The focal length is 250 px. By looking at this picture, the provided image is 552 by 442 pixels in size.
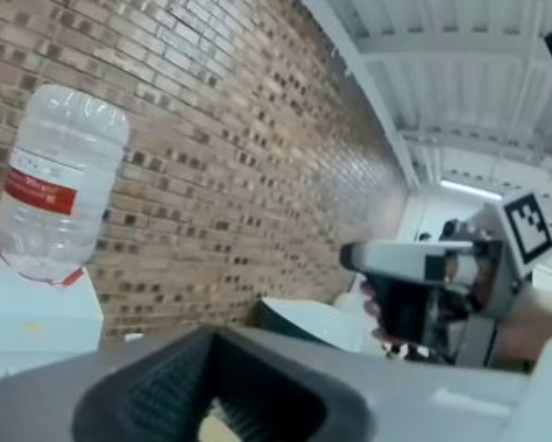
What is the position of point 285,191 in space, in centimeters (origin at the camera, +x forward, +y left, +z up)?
(156.3, -5.9, 18.2)

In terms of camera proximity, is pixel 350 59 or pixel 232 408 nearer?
pixel 232 408

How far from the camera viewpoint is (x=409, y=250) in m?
0.194

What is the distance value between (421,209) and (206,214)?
4.758 m

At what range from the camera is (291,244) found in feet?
5.963

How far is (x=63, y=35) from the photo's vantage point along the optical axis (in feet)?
1.499

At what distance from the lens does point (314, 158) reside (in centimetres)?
172.3

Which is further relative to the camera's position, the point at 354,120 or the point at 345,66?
the point at 354,120

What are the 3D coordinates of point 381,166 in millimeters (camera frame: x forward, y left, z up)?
(2973, -1275, 624)

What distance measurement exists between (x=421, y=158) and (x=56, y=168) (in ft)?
15.945

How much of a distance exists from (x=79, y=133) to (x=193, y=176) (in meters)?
0.661

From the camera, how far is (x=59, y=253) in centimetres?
39.8

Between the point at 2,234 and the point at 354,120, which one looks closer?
the point at 2,234

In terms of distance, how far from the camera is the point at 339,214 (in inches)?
91.43

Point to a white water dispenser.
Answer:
(32, 316)

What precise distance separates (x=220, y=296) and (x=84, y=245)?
40.61 inches

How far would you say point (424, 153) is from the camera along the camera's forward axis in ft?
11.142

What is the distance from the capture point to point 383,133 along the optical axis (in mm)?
2761
